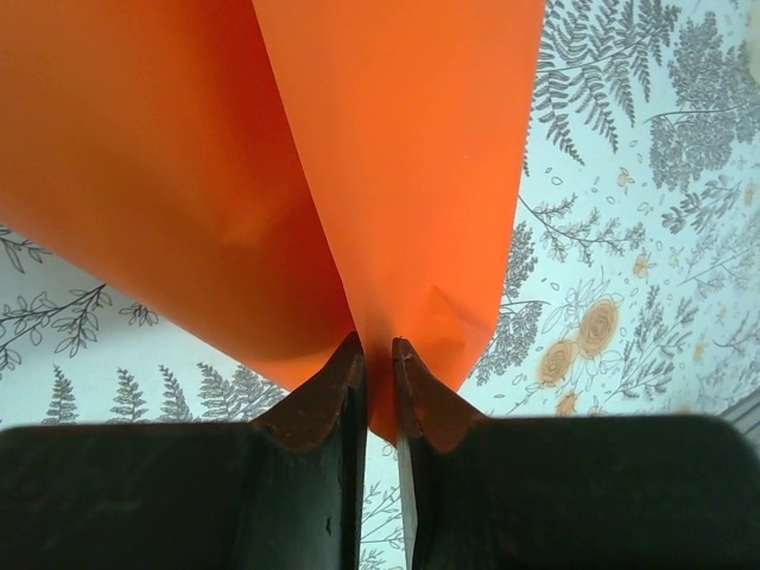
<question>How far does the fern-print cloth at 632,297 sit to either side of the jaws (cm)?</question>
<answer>17.0 cm right</answer>
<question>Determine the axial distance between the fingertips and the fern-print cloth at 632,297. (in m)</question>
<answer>~0.115 m</answer>
